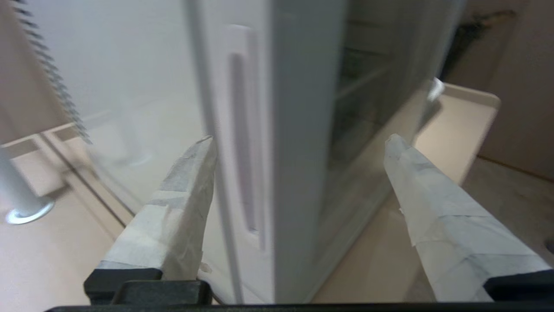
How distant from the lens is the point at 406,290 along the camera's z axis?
0.358 metres

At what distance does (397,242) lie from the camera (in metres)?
0.412

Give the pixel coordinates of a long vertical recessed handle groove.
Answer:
(242, 139)

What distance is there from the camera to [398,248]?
1.327 feet

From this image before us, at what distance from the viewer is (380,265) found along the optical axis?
0.385m

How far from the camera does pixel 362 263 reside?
38.7 centimetres

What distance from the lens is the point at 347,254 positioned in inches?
15.59

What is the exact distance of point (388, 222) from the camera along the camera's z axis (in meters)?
0.440
